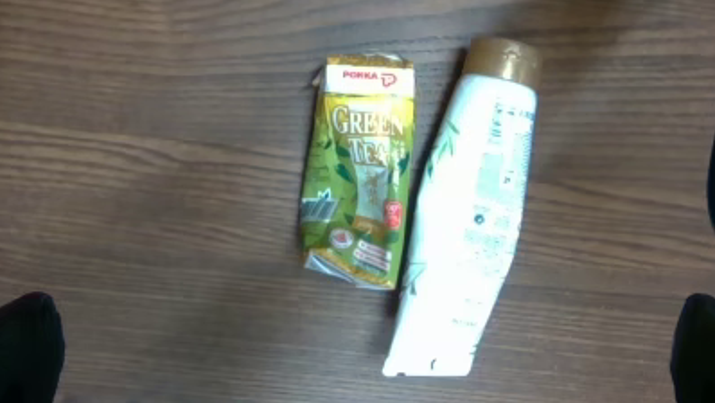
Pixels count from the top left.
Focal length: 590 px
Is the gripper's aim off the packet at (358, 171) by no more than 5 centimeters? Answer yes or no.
No.

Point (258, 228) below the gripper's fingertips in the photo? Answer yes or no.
No.

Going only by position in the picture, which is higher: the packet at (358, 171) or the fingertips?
The packet at (358, 171).

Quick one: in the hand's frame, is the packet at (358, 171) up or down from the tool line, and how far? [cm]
down: 10

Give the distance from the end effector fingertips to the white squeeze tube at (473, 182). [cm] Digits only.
26

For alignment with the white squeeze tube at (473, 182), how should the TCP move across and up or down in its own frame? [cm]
right: 7 and down: 12

